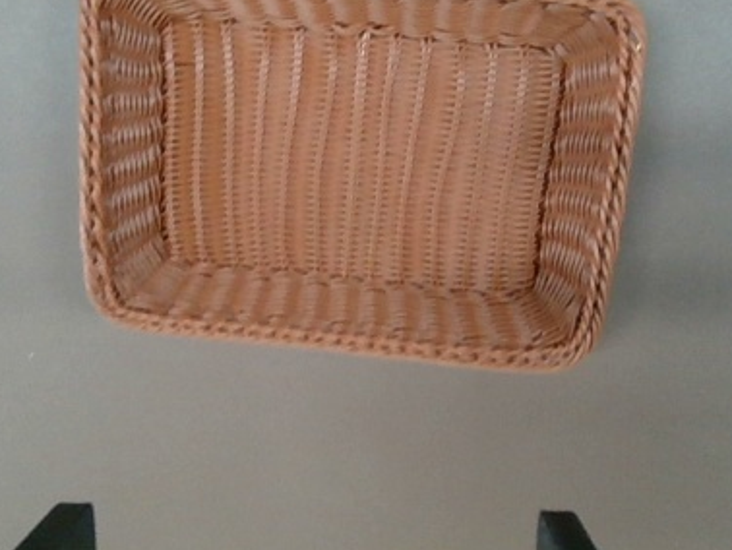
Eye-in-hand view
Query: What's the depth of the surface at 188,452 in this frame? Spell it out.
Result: fifty-nine centimetres
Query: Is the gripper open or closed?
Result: The gripper is open, with its two fingers wide apart.
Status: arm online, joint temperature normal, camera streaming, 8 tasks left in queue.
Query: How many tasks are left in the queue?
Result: 8 tasks
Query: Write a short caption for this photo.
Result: An empty brown wicker basket sits on a plain grey surface.
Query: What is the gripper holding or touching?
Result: Nothing.
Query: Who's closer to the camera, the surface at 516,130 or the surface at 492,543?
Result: the surface at 516,130
